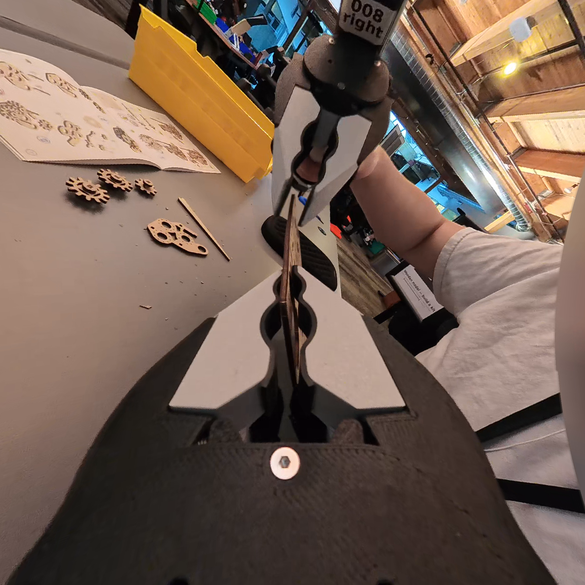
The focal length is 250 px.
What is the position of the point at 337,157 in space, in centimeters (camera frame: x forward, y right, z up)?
(18.7, 3.4, 10.3)

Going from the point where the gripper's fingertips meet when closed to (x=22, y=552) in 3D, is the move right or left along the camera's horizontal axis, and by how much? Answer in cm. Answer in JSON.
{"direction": "left", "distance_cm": 10.5}

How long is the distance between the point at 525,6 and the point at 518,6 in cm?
42.2

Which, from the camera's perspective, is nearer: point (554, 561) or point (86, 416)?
point (86, 416)

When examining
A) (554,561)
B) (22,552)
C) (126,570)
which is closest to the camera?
(126,570)

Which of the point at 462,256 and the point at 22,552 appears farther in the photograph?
the point at 462,256

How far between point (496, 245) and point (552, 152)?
6.299 m

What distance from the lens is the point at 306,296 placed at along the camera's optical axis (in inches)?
4.20

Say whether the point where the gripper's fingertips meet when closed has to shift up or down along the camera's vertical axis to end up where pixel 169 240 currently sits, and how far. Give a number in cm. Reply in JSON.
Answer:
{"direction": "up", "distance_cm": 3.9}

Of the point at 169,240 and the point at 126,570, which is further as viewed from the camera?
the point at 169,240

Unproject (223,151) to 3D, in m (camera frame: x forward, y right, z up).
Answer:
(0.495, -0.139, 0.283)

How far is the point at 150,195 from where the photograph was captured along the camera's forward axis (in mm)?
283

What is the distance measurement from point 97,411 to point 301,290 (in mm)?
133

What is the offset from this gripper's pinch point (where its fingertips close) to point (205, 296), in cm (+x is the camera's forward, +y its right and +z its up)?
(9.4, -8.7, -1.9)

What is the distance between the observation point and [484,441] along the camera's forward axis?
0.800 feet

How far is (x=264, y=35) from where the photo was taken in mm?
4619

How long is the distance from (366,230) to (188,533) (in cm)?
518.1

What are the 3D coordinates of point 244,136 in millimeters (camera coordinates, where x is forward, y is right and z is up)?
(471, -92, 299)

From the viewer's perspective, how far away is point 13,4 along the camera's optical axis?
328 mm

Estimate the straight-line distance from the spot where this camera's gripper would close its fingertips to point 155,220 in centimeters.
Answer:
18.9

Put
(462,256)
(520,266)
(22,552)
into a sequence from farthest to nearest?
1. (462,256)
2. (520,266)
3. (22,552)

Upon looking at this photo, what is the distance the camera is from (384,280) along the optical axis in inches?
176.69

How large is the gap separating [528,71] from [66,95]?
19.724 feet

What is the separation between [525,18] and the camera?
271.9 centimetres

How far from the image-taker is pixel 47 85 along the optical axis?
0.256 metres

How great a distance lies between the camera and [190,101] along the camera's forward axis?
0.449 m

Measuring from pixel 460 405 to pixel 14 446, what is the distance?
36.5cm
